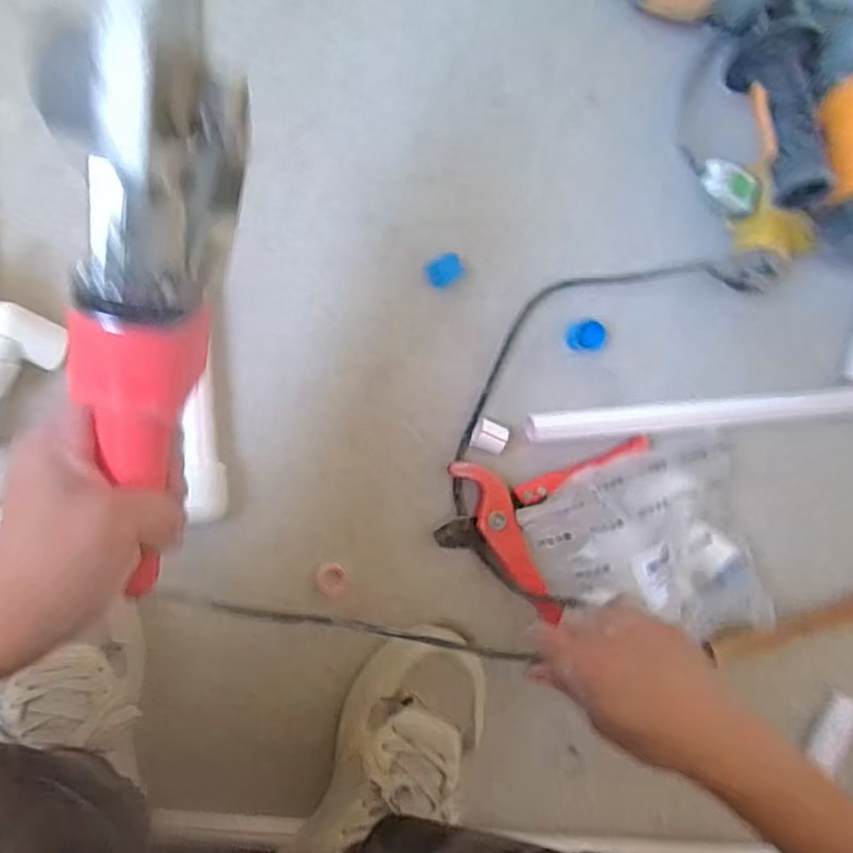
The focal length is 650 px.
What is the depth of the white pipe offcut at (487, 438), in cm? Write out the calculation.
Edge pixels: (474, 429), (507, 445)
Physical size ~ 3.1 cm
Apparent size = sqrt((507 - 474)**2 + (445 - 429)**2) = 37 px
Distance from the camera = focal length * physical size / apparent size = 650 * 3.1 / 37 = 54.5 cm
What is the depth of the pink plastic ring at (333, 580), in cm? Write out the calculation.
Edge pixels: (331, 562), (331, 598)
Physical size ~ 3.0 cm
Apparent size = 598 - 562 = 36 px
Distance from the camera = focal length * physical size / apparent size = 650 * 3.0 / 36 = 54.2 cm
